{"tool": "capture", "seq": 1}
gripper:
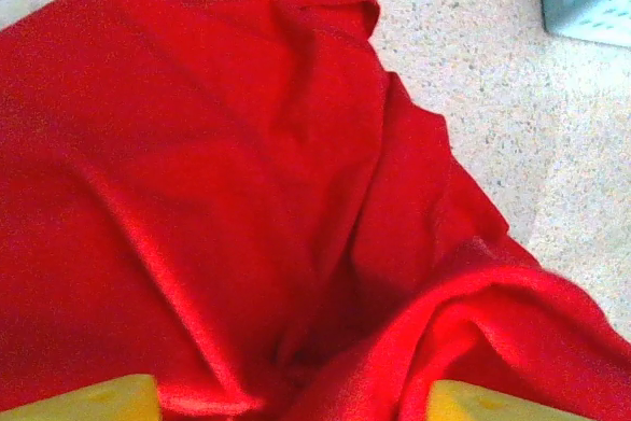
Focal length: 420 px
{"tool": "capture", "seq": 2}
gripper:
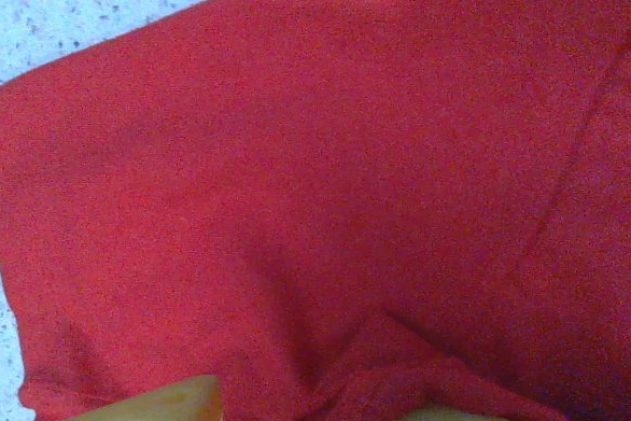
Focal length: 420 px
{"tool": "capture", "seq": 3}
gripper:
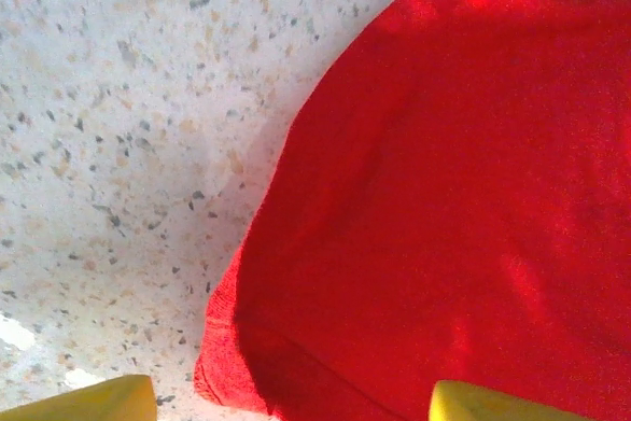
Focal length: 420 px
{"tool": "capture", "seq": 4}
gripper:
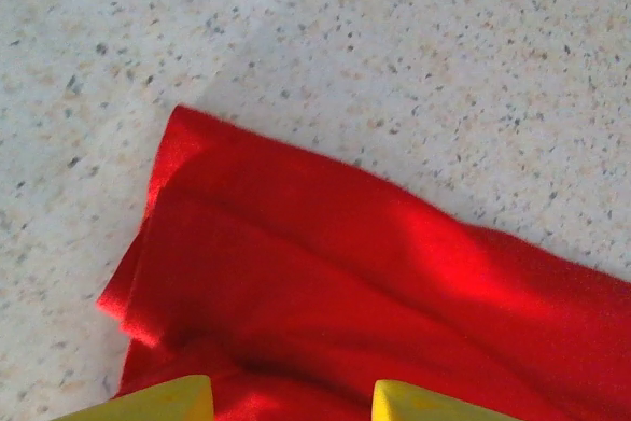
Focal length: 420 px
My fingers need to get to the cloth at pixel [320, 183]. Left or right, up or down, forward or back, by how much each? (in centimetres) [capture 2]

0.7 right / 3.5 up / 4.5 forward

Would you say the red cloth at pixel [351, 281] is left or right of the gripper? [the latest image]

right

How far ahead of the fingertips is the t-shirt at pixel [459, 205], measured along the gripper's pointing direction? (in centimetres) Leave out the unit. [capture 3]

7.4

